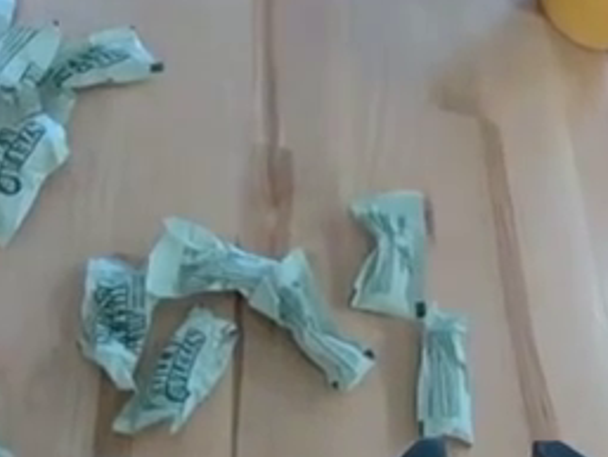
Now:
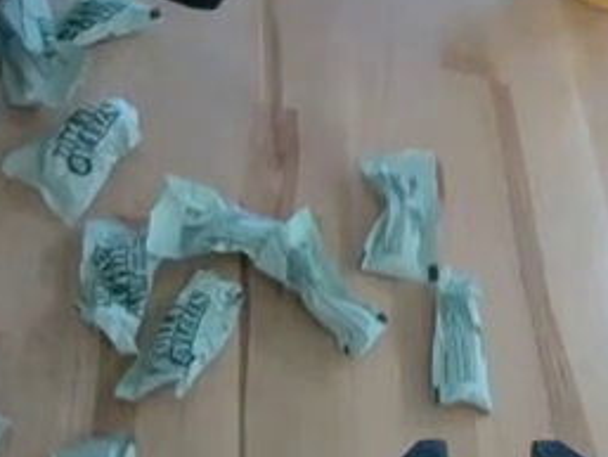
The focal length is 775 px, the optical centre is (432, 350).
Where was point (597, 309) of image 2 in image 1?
[578, 344]
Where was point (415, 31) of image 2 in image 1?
[408, 73]
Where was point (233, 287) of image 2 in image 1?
[227, 325]
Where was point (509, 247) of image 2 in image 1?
[494, 284]
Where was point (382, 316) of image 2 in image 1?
[369, 352]
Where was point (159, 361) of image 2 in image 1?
[156, 396]
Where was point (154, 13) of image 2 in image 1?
[157, 66]
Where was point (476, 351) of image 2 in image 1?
[460, 387]
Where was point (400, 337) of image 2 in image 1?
[387, 373]
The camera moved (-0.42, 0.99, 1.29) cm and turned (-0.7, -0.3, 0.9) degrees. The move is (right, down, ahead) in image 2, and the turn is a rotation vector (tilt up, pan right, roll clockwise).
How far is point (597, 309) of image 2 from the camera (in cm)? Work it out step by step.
Same point in image 1: (578, 344)
Lens distortion: small
With the camera's turn undone = (578, 344) rotated by (0.7, 0.3, -0.9) degrees = (582, 332)
Parallax in y = 332 − 309 = 23 px
Pixels from centre = 332 − 350 = -18 px
Depth = (focal length × move down − pixels from centre × move ahead) ÷ parallax = (775 × 0.99 − (-18) × 1.29) ÷ 23 = (767.25 − (-23.22)) ÷ 23 = 790.47 ÷ 23 = 34.4 cm
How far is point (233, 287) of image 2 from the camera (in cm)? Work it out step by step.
Same point in image 1: (227, 325)
Lens distortion: small
With the camera's turn undone = (227, 325) rotated by (0.7, 0.3, -0.9) degrees = (231, 319)
Parallax in y = 319 − 287 = 32 px
Pixels from centre = 319 − 350 = -31 px
Depth = (focal length × move down − pixels from centre × move ahead) ÷ parallax = (775 × 0.99 − (-31) × 1.29) ÷ 32 = (767.25 − (-39.99)) ÷ 32 = 807.24 ÷ 32 = 25.2 cm
